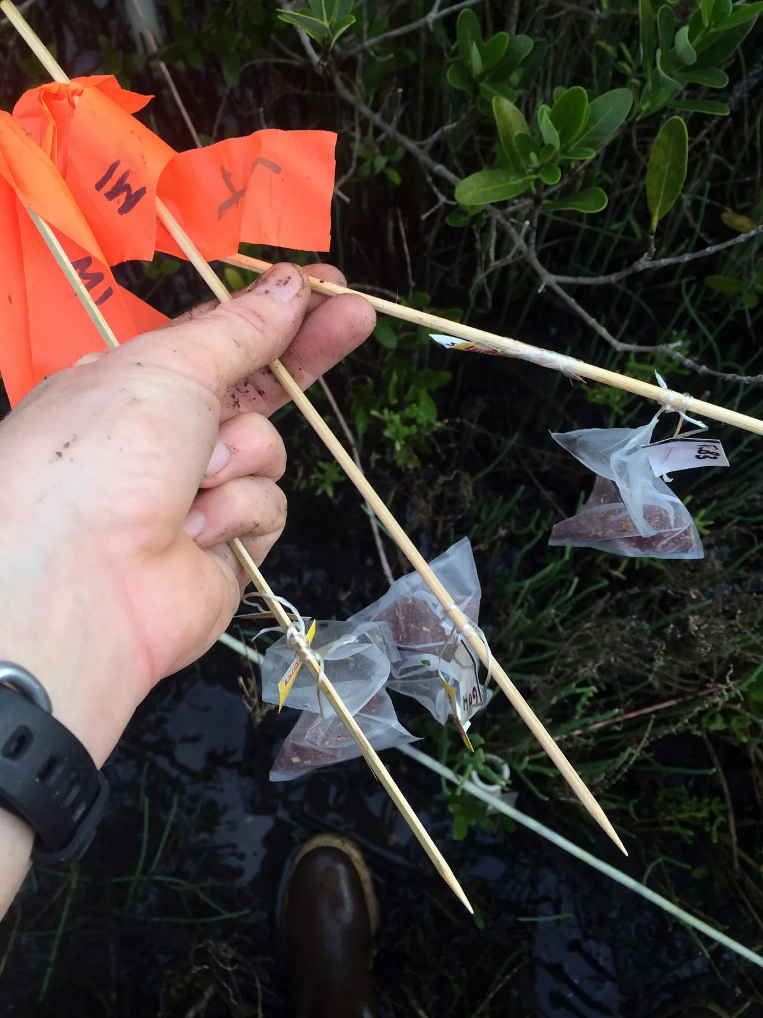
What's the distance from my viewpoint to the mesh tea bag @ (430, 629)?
32.5cm
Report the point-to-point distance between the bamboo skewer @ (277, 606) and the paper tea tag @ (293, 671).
2.2cm
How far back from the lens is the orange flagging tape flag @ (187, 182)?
27.1cm
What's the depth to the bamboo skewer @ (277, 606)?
26.1cm
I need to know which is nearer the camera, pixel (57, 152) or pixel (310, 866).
Pixel (57, 152)
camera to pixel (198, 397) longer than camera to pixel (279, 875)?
No
